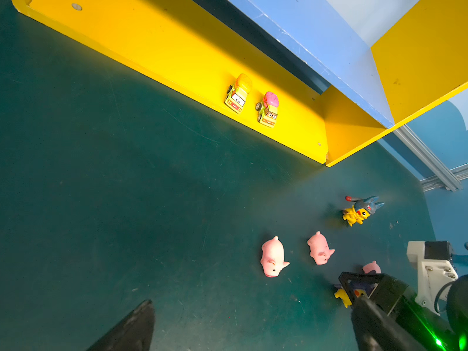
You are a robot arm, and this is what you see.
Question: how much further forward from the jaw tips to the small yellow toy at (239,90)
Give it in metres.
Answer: 0.266

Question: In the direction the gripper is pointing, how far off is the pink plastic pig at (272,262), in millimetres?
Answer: 126

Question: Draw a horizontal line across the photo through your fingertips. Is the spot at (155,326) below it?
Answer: yes

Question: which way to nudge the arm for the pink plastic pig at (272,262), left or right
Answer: right

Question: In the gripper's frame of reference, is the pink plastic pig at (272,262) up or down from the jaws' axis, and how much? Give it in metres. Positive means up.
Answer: -0.105

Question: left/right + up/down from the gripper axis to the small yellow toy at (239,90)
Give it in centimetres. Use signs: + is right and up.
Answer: (-2.2, 8.0)

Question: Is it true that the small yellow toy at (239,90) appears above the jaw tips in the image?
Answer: yes

